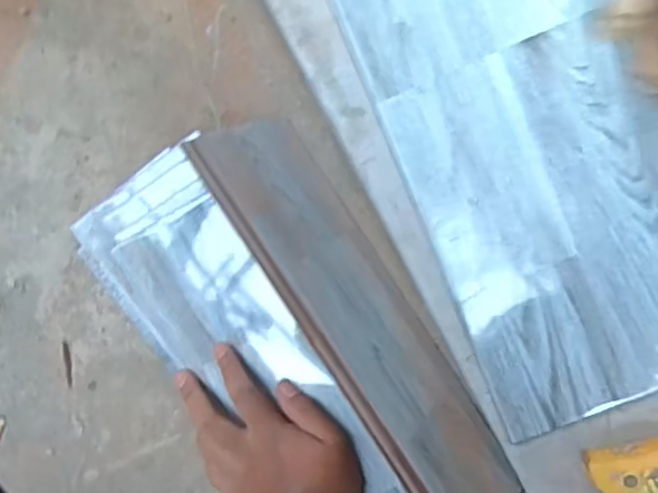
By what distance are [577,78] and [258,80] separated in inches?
10.44

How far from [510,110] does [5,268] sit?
473mm

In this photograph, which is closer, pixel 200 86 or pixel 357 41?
pixel 357 41

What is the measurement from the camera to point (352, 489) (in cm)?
49.8

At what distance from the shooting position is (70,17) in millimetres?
605

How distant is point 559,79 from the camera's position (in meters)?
0.484

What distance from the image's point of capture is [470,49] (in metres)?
0.490

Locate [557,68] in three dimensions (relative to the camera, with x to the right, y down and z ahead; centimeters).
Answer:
(16.8, -13.1, 48.4)

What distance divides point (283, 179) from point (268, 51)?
129 mm

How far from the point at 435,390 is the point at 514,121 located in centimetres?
22.7

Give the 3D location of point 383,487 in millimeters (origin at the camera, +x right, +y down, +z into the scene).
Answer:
(44, 196, 508)

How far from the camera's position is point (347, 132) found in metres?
0.505

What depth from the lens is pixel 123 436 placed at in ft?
1.942

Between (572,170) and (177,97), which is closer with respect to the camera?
(572,170)

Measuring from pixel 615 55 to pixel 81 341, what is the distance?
51.2cm

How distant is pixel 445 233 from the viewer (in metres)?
0.492

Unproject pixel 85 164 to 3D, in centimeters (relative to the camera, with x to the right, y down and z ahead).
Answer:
(-22.9, -7.6, 60.3)

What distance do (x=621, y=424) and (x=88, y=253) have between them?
472mm

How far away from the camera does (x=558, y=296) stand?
1.589 feet

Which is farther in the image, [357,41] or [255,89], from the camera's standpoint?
[255,89]

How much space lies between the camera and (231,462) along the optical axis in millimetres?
487
